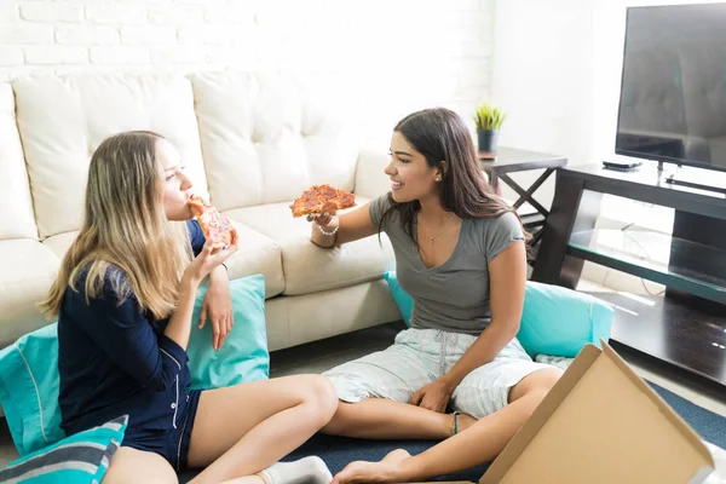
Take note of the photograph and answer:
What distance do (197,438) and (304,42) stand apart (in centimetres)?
216

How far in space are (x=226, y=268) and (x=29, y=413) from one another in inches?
26.3

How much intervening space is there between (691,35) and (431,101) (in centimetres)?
155

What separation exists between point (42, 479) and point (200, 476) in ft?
1.06

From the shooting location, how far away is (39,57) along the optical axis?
2.76 m

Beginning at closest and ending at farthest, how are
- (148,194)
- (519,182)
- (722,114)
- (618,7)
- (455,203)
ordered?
(148,194), (455,203), (722,114), (618,7), (519,182)

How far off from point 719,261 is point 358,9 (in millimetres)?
1986

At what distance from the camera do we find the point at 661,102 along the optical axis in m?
2.70

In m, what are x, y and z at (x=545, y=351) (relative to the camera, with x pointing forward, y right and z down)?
(2.31, 0.58, 0.35)

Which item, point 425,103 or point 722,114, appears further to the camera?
point 425,103

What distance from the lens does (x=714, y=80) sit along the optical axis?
2.50 m

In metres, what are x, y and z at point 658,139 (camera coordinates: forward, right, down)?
(2.74, 1.12, -0.39)

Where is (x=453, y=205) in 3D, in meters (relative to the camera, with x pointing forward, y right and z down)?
(1.98, 0.25, -0.10)

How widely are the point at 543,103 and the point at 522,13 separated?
0.49 metres

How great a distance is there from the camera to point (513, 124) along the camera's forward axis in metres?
3.90

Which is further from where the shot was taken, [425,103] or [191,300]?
[425,103]

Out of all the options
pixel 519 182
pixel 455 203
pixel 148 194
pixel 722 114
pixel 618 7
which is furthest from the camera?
pixel 519 182

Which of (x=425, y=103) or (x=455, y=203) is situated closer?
(x=455, y=203)

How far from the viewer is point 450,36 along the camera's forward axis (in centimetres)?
384

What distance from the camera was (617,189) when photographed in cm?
268

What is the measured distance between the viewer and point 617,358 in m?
1.37

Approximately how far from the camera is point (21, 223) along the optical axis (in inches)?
94.7

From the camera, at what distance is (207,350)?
2.03 m
